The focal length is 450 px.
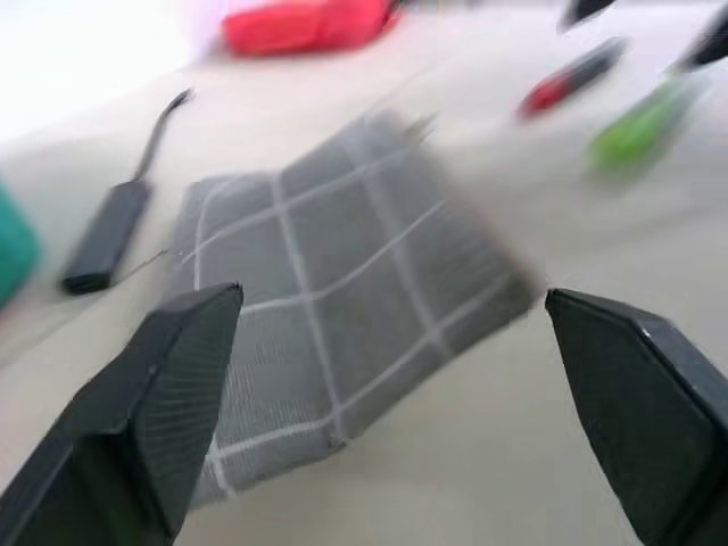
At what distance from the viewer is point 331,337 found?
0.548 feet

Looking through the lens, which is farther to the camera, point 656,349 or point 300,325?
point 300,325

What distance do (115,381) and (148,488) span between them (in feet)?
0.05

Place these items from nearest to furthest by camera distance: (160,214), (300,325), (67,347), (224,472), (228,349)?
(228,349) → (224,472) → (300,325) → (67,347) → (160,214)

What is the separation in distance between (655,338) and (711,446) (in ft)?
0.06

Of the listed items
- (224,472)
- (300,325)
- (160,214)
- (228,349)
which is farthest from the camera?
(160,214)

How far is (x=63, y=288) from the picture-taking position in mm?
257

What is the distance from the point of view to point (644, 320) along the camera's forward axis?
7.2cm

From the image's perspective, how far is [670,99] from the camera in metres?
0.30

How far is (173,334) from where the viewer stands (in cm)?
6.8

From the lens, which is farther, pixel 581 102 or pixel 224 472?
pixel 581 102

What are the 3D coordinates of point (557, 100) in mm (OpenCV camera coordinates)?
(154, -138, 350)

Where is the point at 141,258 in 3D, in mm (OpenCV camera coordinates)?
(-135, -10, 274)

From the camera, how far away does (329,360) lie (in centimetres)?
15.9

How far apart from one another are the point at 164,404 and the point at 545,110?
357 millimetres

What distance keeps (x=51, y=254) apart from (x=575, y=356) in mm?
329

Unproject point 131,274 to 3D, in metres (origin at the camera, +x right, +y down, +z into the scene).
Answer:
(-0.136, 0.000, 0.264)

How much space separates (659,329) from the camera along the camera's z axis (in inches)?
2.75

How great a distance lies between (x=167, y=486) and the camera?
63 millimetres

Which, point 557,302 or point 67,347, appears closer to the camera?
point 557,302

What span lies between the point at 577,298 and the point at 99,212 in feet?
1.07

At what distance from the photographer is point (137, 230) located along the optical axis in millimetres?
301

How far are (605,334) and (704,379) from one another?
0.057 feet
